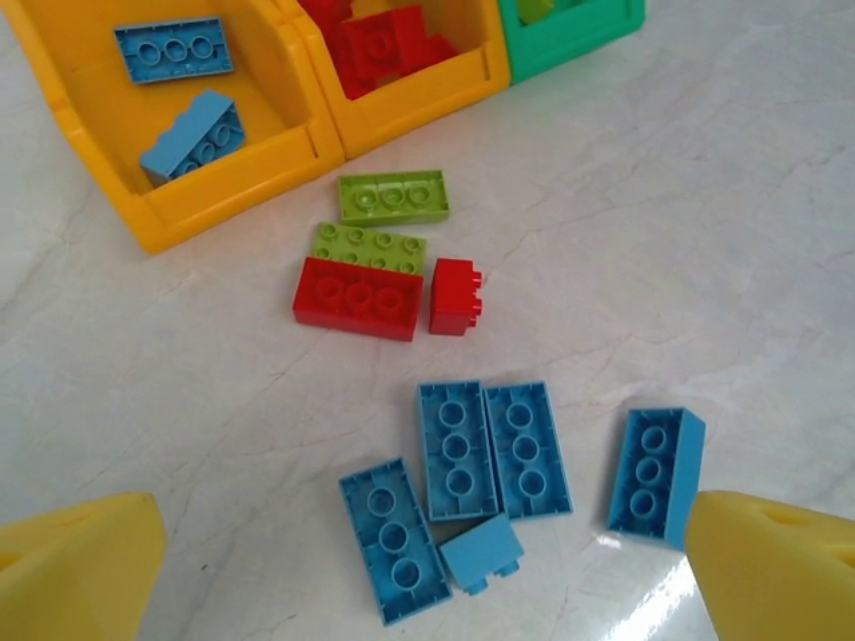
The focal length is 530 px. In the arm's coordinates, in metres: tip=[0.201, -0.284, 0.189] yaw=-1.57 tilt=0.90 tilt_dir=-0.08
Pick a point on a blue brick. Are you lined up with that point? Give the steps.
Blue brick: at (393, 534)
Where the gripper would land, going straight down: (387, 551)
Offset right in the image: about 0.003 m
Offset up in the image: about 0.006 m
Image right, in the arm's axes = (cos(yaw), sin(yaw)) = (cos(-1.57), sin(-1.57)) = (0.001, -1.000)
Image up, in the arm's axes = (-sin(yaw), cos(yaw)) = (1.000, 0.001)
Move = offset right * image right + offset up * image up = 0.003 * (0.001, -1.000) + 0.006 * (1.000, 0.001) = (0.006, -0.003) m
New position = tip + move = (0.201, -0.284) + (0.006, -0.003) = (0.207, -0.287) m
Distance to move = sqrt(0.006^2 + (-0.003)^2) = 0.007 m
Lined up (within 0.02 m)? 0.007 < 0.02, so yes
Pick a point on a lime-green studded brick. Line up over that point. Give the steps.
Lime-green studded brick: at (408, 196)
Where the gripper would land, going straight down: (387, 551)
Offset right in the image: about 0.009 m
Offset up in the image: about 0.197 m
Image right, in the arm's axes = (cos(yaw), sin(yaw)) = (cos(-1.57), sin(-1.57)) = (0.001, -1.000)
Image up, in the arm's axes = (-sin(yaw), cos(yaw)) = (1.000, 0.001)
Move = offset right * image right + offset up * image up = 0.009 * (0.001, -1.000) + 0.197 * (1.000, 0.001) = (0.197, -0.009) m
New position = tip + move = (0.201, -0.284) + (0.197, -0.009) = (0.398, -0.293) m
Distance to move = sqrt(0.197^2 + (-0.009)^2) = 0.197 m
Lined up already (within 0.02 m)? 0.197 >= 0.02, so no
